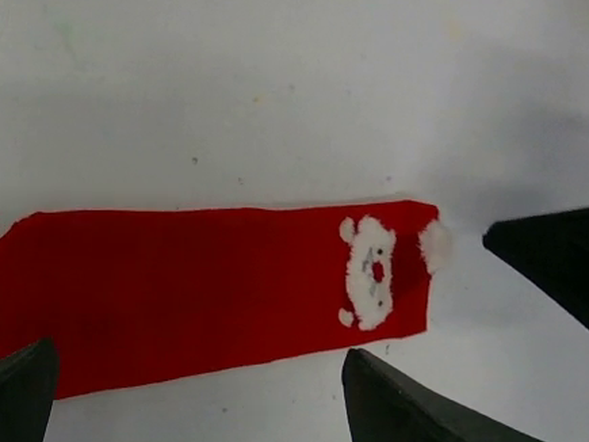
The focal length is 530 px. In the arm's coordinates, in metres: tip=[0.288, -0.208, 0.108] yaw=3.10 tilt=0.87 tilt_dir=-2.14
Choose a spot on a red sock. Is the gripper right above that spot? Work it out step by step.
Red sock: at (142, 297)
Going straight down, the gripper lands at: (97, 306)
Gap right in the image: about 0.021 m
Gap up in the image: about 0.002 m
Image right, in the arm's axes = (cos(yaw), sin(yaw)) = (cos(3.10), sin(3.10)) = (-0.999, 0.042)
Image up, in the arm's axes = (-sin(yaw), cos(yaw)) = (-0.042, -0.999)
Move = gap right * image right + gap up * image up = 0.021 * (-0.999, 0.042) + 0.002 * (-0.042, -0.999) = (-0.021, -0.001) m
Goal = tip + move = (0.288, -0.208) + (-0.021, -0.001) = (0.267, -0.209) m
Length of the move = sqrt((-0.021)^2 + (-0.001)^2) = 0.021 m
Lined up (within 0.02 m)? 0.021 >= 0.02, so no
